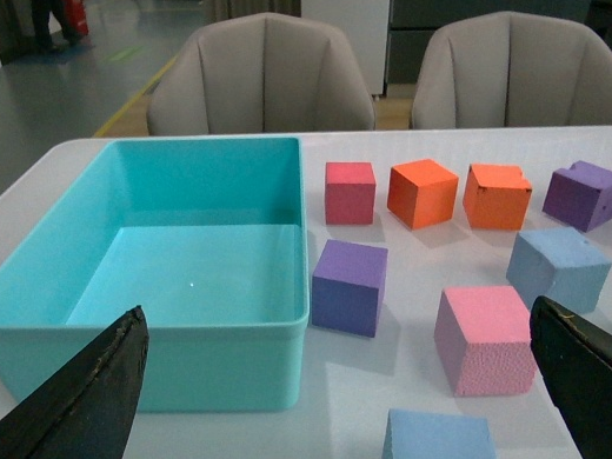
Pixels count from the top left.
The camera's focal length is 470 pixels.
2.3 inches forward along the gripper axis — would that still leave it short of the blue block at [426, 446]? Yes.
on the wrist cam picture how far up or down is the blue block at [426, 446] from where the fingers aim Down by 7.3 inches.
Which way is the blue block at [426, 446] from the gripper, left or right? Right.
